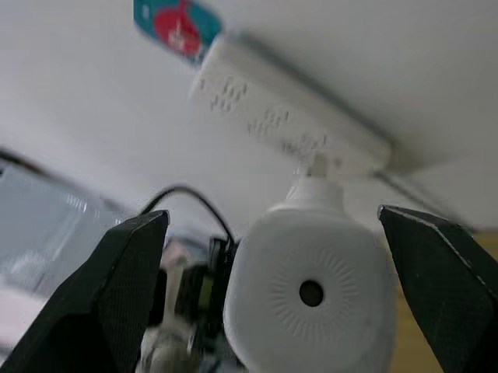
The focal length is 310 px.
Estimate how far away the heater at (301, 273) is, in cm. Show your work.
Real span ≈ 4.8 cm
Edge pixels: (231, 273), (395, 275)
Apparent span = √((395 - 231)² + (275 - 273)²) = 164 px
Depth = focal length · real span / apparent span = 310 · 4.8 / 164 = 9.1 cm
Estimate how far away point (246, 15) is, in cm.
22.6
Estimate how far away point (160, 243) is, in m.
0.098
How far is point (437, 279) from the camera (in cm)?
7.3
